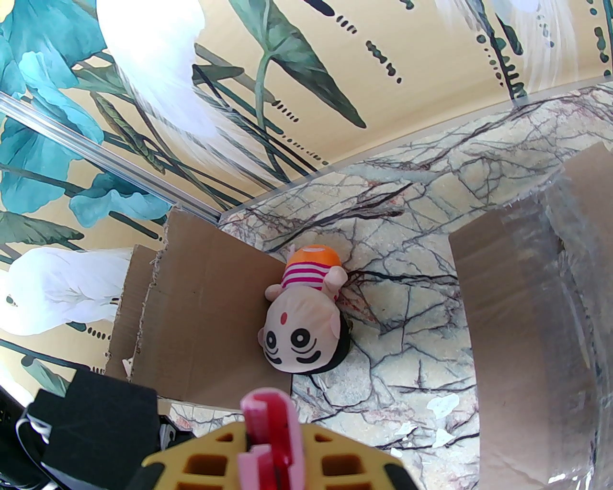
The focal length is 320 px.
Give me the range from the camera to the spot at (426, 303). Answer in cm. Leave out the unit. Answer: 33.1
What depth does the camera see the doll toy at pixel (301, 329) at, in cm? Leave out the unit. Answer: 34.3
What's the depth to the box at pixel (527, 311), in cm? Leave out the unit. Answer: 11.6
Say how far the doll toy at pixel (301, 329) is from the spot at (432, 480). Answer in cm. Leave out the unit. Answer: 23.0
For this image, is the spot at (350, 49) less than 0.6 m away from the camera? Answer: Yes.
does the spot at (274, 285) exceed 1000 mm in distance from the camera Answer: No.
